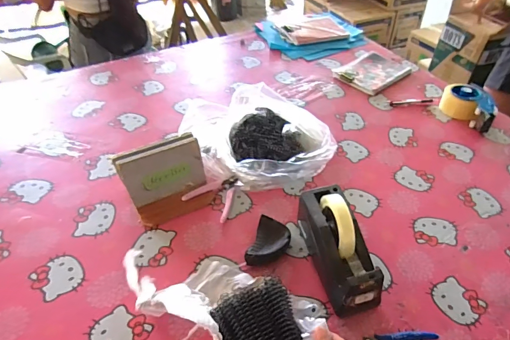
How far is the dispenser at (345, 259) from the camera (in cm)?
57.0
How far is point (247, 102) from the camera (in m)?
0.781
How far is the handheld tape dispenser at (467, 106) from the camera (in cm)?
93.1
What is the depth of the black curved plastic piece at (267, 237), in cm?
62.6
